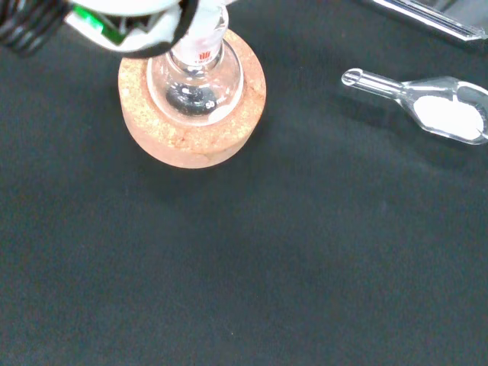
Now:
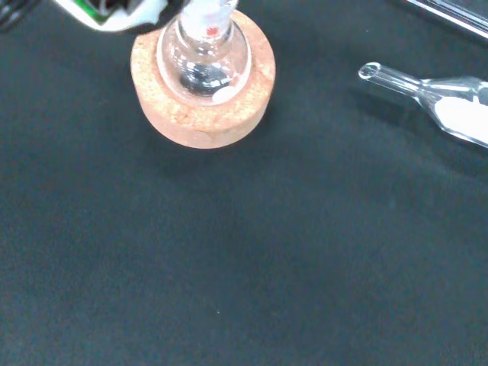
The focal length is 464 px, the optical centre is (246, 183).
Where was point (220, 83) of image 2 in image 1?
[215, 103]
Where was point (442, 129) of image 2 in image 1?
[423, 128]
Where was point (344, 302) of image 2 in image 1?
[350, 306]
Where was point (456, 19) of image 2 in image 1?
[423, 18]
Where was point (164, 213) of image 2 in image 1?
[165, 239]
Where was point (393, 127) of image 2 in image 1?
[377, 130]
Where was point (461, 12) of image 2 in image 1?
[428, 11]
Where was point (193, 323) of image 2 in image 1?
[208, 348]
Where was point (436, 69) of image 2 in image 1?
[412, 69]
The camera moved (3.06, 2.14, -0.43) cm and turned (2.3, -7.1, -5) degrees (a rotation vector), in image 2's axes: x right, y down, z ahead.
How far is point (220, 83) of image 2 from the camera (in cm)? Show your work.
Match in image 1: (215, 103)
Lens distortion: small
Corrected for the turn = (215, 103) rotated by (-2.3, 7.1, 5) degrees = (279, 122)
Shift in x = 279 − 220 = 59 px
Pixels from centre = 279 − 246 = 33 px
Depth = (focal length × move right − pixels from centre × move ahead) ÷ shift = (464 × 3.06 − 33 × (-0.43)) ÷ 59 = (1419.84 − (-14.19)) ÷ 59 = 1434.03 ÷ 59 = 24.3 cm
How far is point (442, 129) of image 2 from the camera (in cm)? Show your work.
Match in image 1: (423, 128)
Lens distortion: small
Corrected for the turn = (423, 128) rotated by (-2.3, 7.1, 5) degrees = (495, 163)
Shift in x = 495 − 442 = 53 px
Pixels from centre = 495 − 246 = 249 px
Depth = (focal length × move right − pixels from centre × move ahead) ÷ shift = (464 × 3.06 − 249 × (-0.43)) ÷ 53 = (1419.84 − (-107.07)) ÷ 53 = 1526.91 ÷ 53 = 28.8 cm
